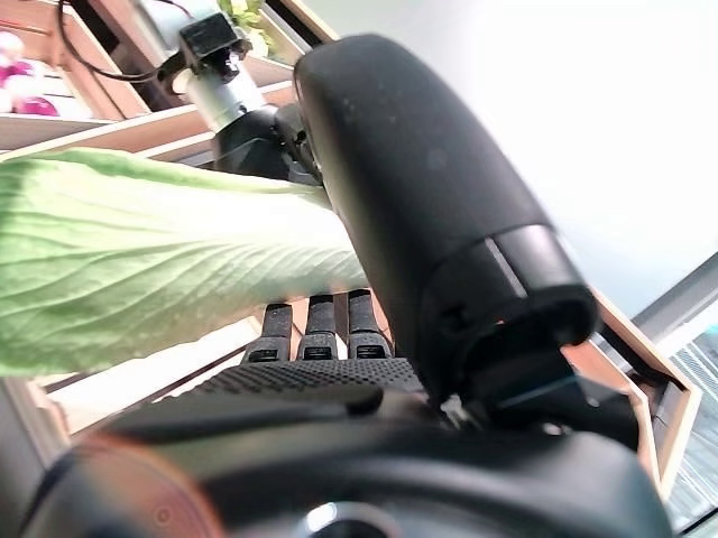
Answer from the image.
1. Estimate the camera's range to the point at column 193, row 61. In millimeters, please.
254 mm
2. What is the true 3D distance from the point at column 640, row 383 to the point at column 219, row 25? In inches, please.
37.8 in
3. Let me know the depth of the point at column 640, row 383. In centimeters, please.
73.0 cm
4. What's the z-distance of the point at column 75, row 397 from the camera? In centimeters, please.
42.9 cm
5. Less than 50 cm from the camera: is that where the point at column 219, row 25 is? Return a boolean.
true
